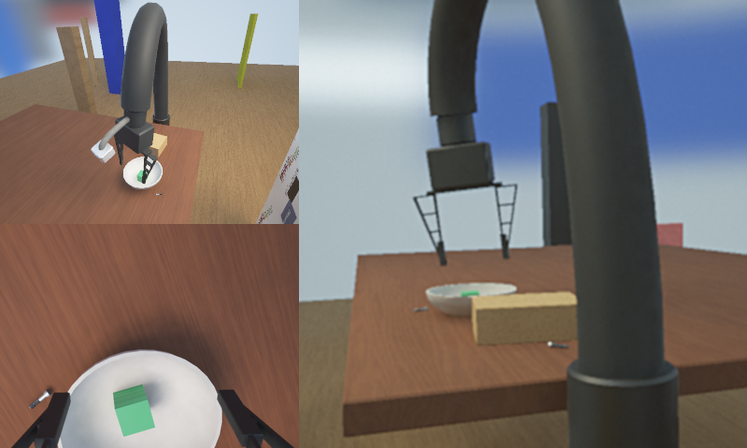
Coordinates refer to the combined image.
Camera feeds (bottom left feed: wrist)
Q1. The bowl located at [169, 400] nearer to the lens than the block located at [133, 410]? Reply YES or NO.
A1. NO

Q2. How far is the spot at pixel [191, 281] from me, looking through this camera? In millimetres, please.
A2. 220 mm

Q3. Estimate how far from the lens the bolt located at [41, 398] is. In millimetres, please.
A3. 221 mm

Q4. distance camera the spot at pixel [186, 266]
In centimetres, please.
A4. 21.6 cm

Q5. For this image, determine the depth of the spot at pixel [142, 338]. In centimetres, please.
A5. 22.7 cm

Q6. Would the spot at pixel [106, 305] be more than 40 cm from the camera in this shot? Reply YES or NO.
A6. NO

